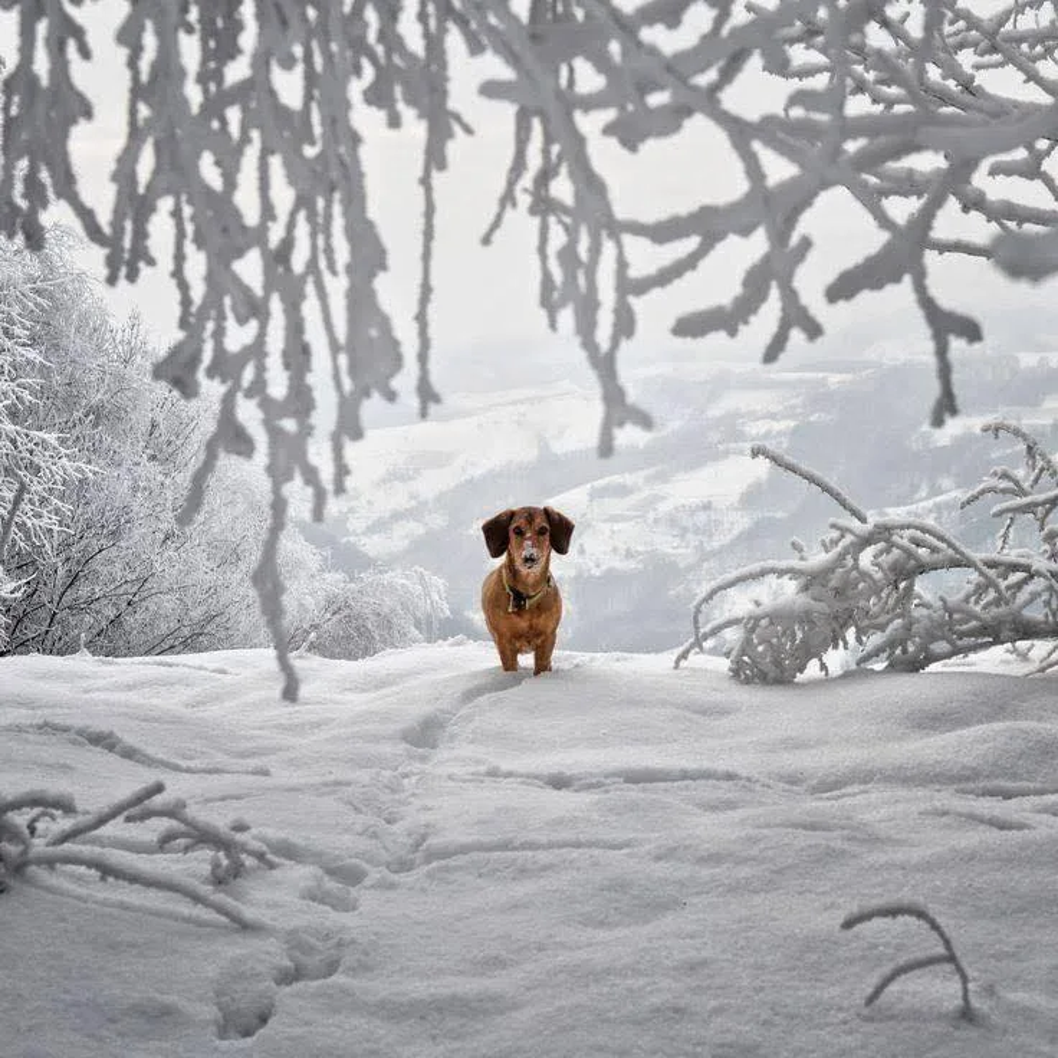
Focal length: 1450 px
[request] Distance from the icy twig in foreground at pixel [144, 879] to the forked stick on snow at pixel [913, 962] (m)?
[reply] 1.05 m
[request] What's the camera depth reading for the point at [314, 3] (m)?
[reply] 1.74 m
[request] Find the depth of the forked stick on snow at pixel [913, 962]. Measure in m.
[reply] 1.83 m
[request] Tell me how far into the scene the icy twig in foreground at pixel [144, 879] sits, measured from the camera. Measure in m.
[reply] 2.04 m
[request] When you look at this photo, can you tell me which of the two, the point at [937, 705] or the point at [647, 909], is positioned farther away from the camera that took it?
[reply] the point at [937, 705]
